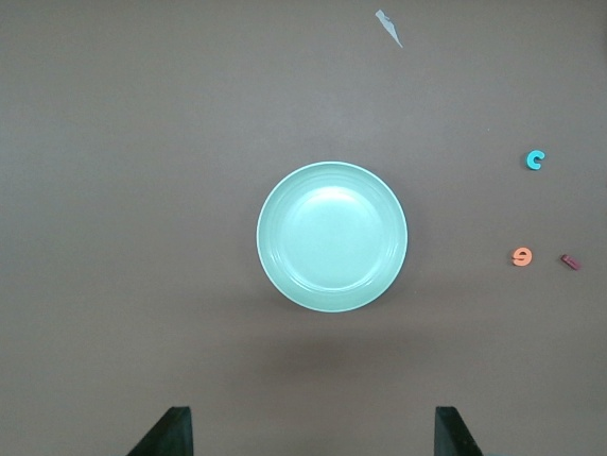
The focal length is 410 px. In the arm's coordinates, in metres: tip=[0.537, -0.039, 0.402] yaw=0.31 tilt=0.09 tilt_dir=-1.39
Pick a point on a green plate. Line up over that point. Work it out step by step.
Green plate: at (331, 237)
Going straight down, the gripper lands at: (336, 254)
Gap right in the picture ≈ -0.005 m
Gap up in the picture ≈ 0.023 m
Picture right, in the arm's axes = (cos(yaw), sin(yaw)) = (cos(0.31), sin(0.31)) = (0.952, 0.305)
Picture up, in the arm's axes = (-sin(yaw), cos(yaw)) = (-0.305, 0.952)
Move = gap right · picture right + gap up · picture up = -0.005 · (0.952, 0.305) + 0.023 · (-0.305, 0.952) = (-0.012, 0.020) m
Target = tip + move = (0.537, -0.039) + (-0.012, 0.020) = (0.525, -0.019) m
Length of the move = √((-0.012)² + 0.020²) = 0.023 m
Lined up before the move (within 0.02 m)? 0.023 ≥ 0.02, so no
